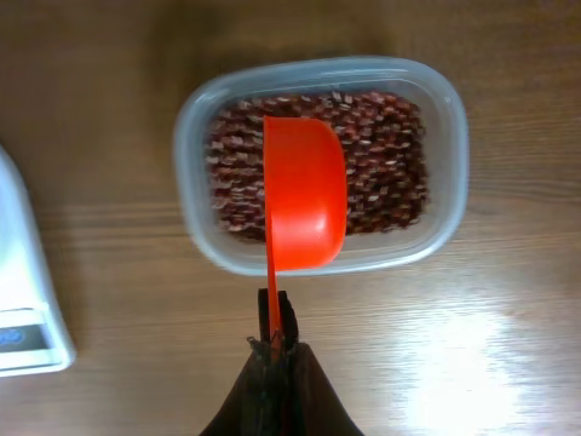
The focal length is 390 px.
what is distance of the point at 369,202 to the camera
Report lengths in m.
0.25
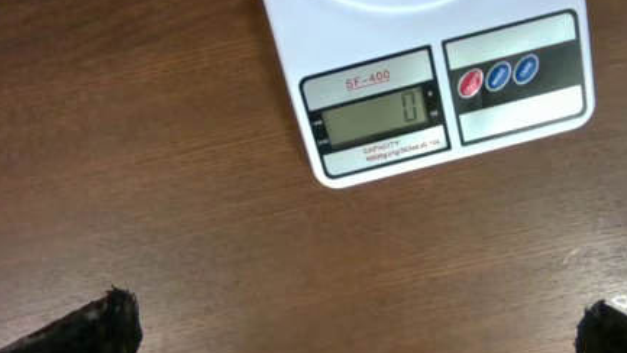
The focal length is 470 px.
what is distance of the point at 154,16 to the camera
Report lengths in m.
0.26
